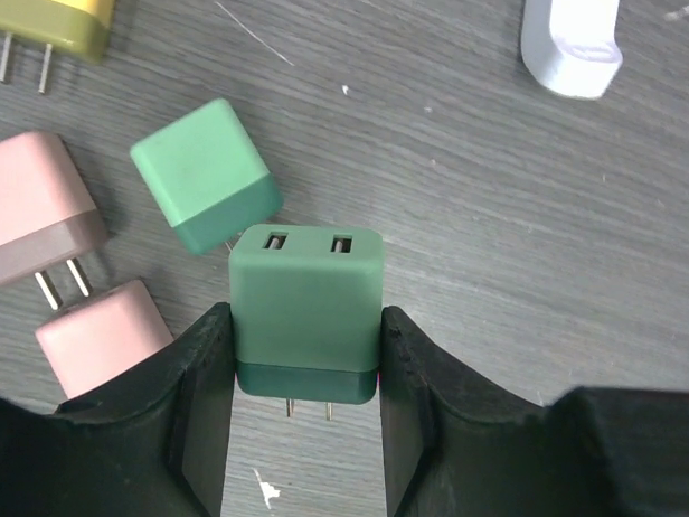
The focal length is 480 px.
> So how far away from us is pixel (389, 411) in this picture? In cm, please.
11.2 centimeters.
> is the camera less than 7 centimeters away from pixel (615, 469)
Yes.
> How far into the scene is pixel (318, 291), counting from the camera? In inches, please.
4.7 inches.
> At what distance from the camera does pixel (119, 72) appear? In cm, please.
18.0 centimeters.
